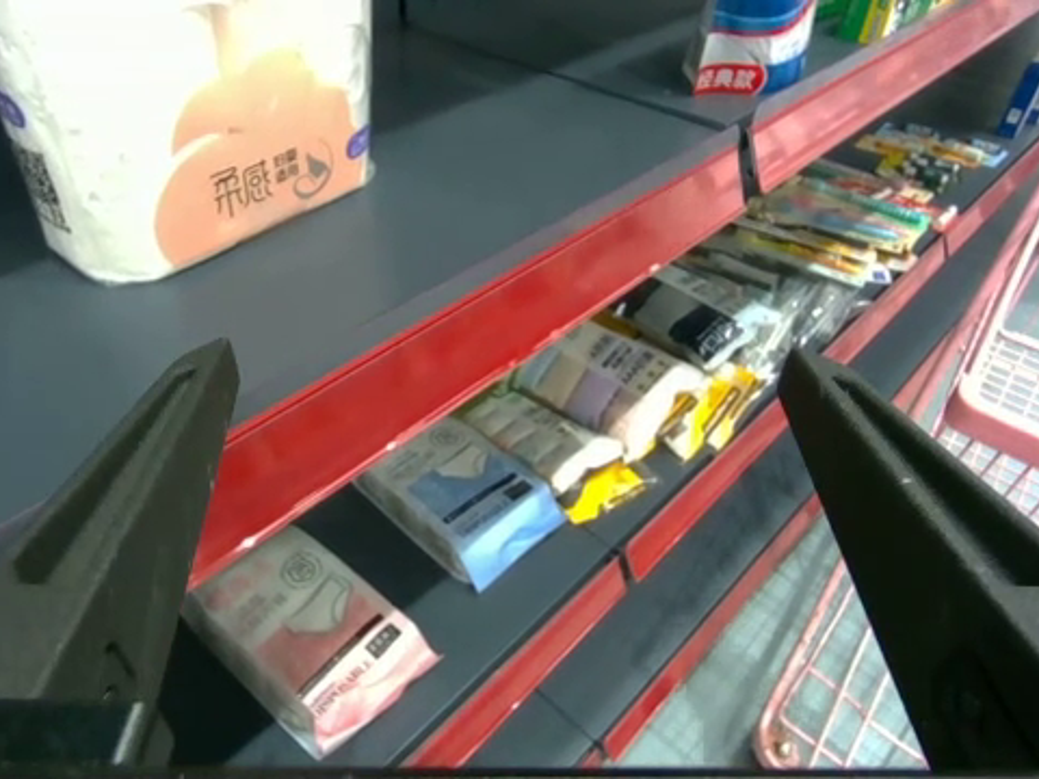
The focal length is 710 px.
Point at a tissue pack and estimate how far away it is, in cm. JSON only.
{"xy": [185, 107], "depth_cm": 27.3}
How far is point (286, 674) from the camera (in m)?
0.588
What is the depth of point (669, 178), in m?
0.386
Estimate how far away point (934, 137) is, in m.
1.342
